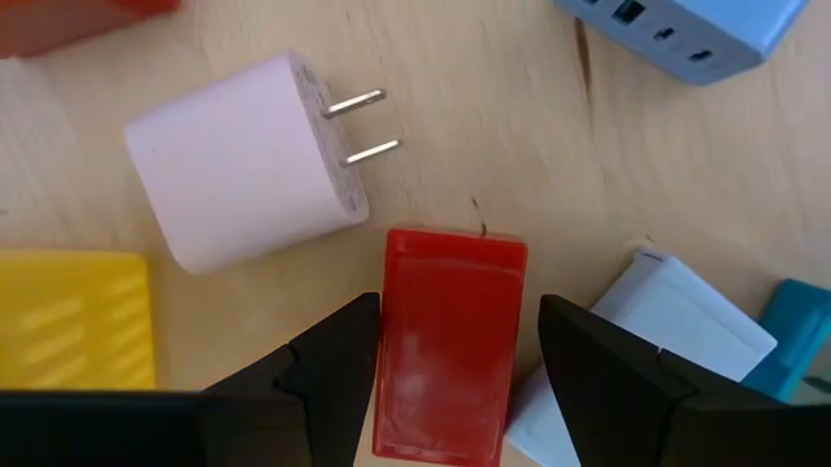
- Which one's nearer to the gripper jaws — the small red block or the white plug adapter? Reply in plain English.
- Go with the small red block.
